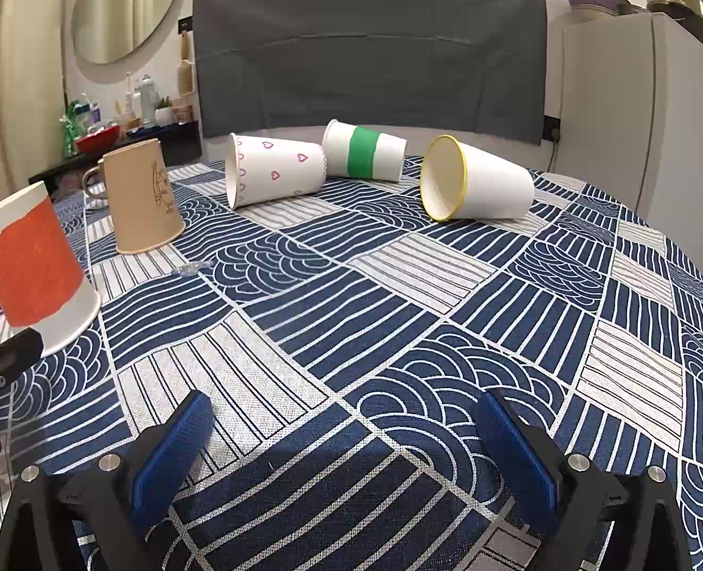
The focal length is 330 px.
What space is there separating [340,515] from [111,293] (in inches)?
7.97

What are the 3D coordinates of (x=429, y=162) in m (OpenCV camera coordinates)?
(0.072, -0.114, 0.283)

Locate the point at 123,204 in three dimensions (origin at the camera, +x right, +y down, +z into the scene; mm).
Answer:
(-183, -68, 214)

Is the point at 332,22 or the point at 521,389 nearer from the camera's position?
the point at 521,389

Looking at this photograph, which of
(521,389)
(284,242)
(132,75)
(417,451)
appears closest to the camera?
(417,451)

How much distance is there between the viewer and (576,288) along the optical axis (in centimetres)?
19.1

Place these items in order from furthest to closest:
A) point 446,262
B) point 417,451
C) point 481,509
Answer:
point 446,262 > point 417,451 > point 481,509

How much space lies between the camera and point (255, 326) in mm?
158

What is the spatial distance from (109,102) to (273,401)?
54.49 inches

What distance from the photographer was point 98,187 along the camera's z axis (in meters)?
0.486

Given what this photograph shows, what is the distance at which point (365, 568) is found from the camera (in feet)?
0.219

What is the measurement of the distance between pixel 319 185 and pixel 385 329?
207 millimetres

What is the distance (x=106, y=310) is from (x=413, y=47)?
3.394 ft

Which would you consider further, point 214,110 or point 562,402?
point 214,110

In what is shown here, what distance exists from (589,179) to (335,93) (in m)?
0.813

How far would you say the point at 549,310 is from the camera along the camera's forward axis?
17.0 centimetres

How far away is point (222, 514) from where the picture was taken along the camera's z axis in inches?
3.09

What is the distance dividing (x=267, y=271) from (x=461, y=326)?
4.69 inches

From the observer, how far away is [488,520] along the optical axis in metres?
0.077

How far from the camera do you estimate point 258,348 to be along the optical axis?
144 mm

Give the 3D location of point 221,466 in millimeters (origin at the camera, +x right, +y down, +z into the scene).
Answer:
(-44, 62, 93)

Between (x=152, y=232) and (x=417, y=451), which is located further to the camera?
(x=152, y=232)

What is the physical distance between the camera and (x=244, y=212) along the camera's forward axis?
29.3cm
